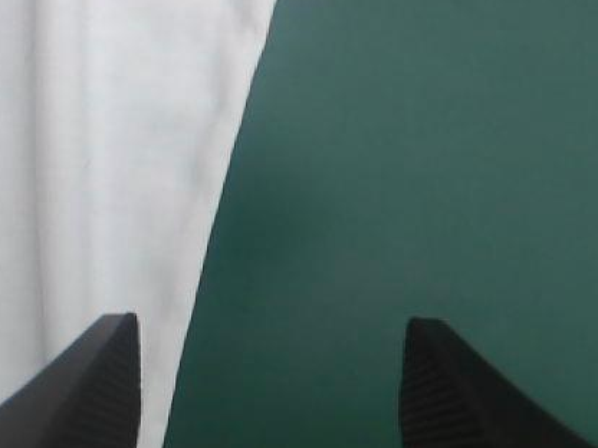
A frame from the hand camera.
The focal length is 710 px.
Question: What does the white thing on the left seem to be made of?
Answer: It seems to be made of soft fabric.

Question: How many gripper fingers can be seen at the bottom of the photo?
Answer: Two gripper fingers can be seen.

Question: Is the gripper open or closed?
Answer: It is open.

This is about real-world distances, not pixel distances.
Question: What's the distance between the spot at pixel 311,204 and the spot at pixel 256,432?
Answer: Close to 3.4 in.

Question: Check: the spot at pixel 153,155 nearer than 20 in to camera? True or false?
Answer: True

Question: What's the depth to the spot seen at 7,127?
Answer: It's 9.4 in away.

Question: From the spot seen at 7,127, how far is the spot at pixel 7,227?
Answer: Approximately 1.4 in.

